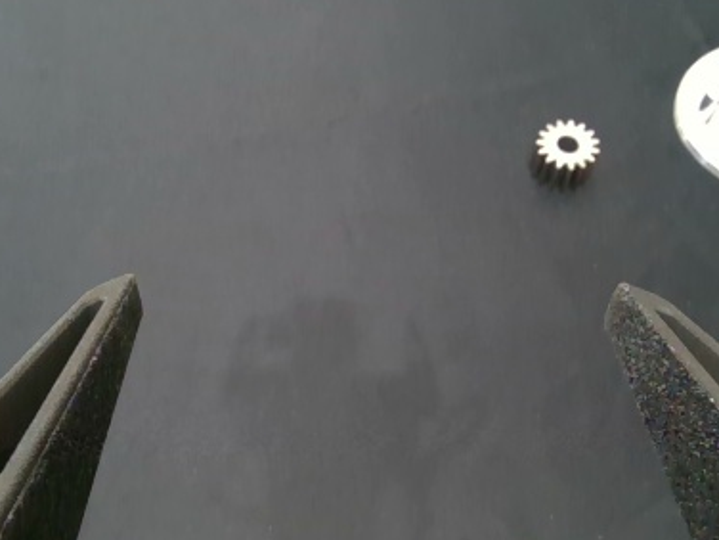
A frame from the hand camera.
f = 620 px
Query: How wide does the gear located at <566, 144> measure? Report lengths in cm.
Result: approx. 4.1 cm
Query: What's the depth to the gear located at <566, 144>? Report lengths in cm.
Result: approx. 43.5 cm
